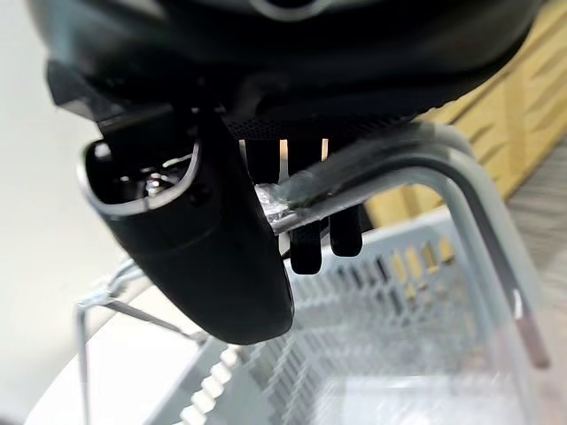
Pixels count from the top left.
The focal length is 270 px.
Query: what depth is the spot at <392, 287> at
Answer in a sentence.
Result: Judging by eye, the spot at <392, 287> is 28.1 cm from the camera.
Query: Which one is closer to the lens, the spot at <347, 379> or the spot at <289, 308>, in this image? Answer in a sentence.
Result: Looking at the spot at <347, 379> and the spot at <289, 308>, the camera sits closer to the spot at <289, 308>.
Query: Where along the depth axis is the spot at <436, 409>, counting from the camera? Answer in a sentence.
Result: The camera sees the spot at <436, 409> at a depth of 29.2 cm.
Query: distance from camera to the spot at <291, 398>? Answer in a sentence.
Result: The z-distance from the camera to the spot at <291, 398> is 34.9 cm.
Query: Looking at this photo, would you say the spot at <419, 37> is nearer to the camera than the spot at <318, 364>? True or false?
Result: true
